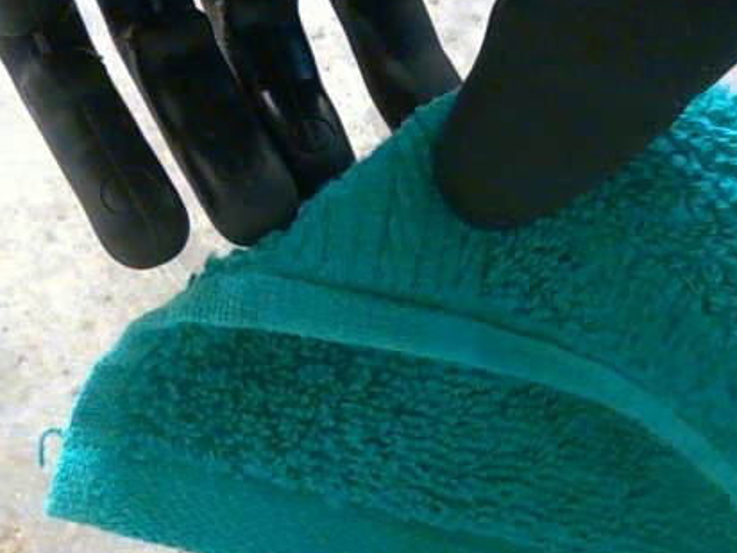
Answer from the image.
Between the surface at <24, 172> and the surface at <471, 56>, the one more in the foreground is the surface at <24, 172>.
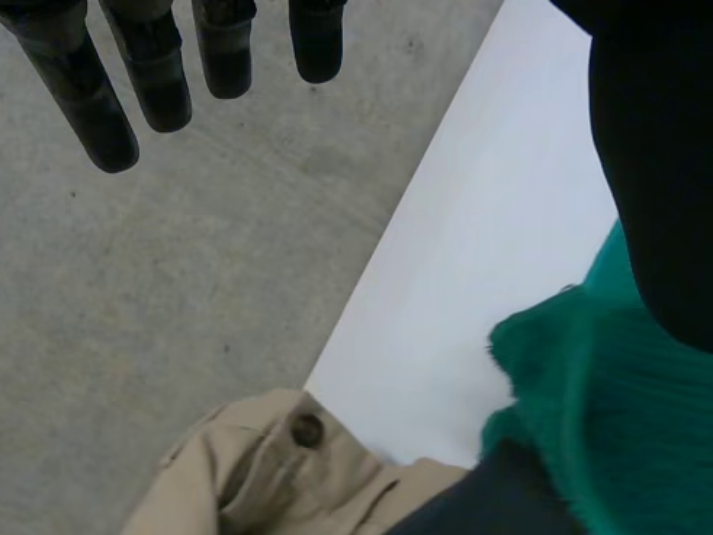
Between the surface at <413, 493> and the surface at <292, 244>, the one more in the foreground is the surface at <413, 493>.
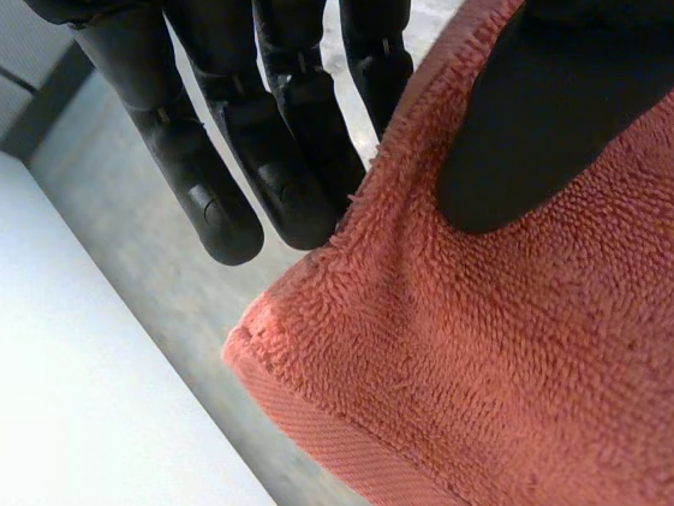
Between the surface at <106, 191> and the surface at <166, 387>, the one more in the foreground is the surface at <166, 387>.
